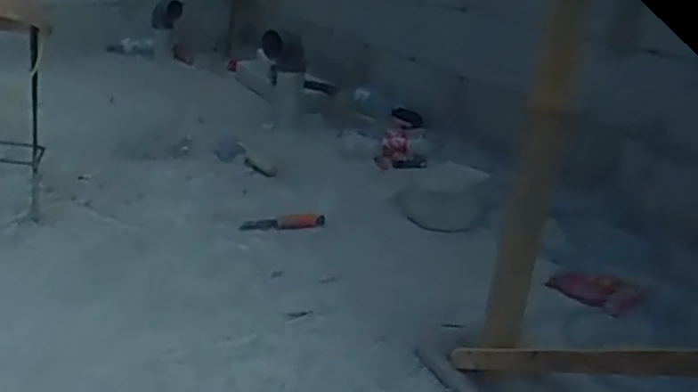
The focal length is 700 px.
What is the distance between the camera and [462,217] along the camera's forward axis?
1707mm

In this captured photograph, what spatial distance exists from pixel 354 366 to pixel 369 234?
51.8cm

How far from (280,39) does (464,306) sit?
1.234 m

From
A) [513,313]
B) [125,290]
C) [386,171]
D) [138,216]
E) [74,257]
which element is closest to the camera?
[513,313]

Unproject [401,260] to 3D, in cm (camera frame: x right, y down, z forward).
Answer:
(11.8, 14.4, 155.8)

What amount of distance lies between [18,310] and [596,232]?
126.9 centimetres

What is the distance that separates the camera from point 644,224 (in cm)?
168.3

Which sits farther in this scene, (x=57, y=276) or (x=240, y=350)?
(x=57, y=276)

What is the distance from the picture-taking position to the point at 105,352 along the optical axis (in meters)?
1.169

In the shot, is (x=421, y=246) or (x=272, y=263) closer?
(x=272, y=263)

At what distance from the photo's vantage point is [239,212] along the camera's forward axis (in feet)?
5.645

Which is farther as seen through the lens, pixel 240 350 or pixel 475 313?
pixel 475 313

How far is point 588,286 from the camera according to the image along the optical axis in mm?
1419

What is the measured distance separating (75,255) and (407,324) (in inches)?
28.81

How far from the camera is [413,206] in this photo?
5.559 feet

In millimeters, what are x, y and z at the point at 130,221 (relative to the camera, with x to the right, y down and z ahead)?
(-513, 60, 1644)

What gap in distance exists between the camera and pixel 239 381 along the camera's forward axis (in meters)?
1.101

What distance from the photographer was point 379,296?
140.9 cm

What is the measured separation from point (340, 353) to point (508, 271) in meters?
0.317

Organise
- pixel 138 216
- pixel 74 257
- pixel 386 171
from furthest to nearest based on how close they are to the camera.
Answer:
pixel 386 171, pixel 138 216, pixel 74 257

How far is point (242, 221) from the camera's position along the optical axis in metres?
1.675

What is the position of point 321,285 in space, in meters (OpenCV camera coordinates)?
(-0.055, 0.180, 1.407)

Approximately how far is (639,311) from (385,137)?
3.317 feet
